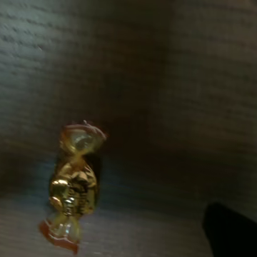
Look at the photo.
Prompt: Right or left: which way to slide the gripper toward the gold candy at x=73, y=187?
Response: Left.

